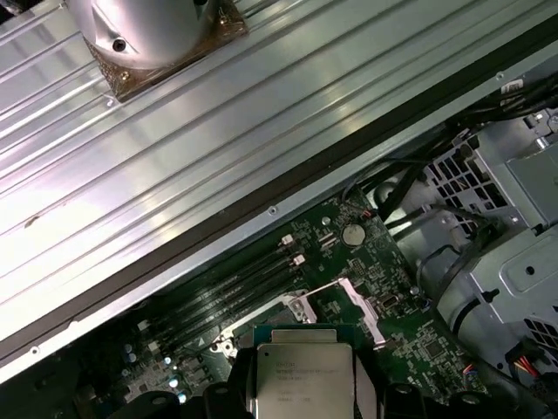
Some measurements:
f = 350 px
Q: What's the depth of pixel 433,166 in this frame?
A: 12.2 inches
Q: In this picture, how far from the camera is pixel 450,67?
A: 14.3 inches
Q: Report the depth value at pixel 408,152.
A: 12.5 inches
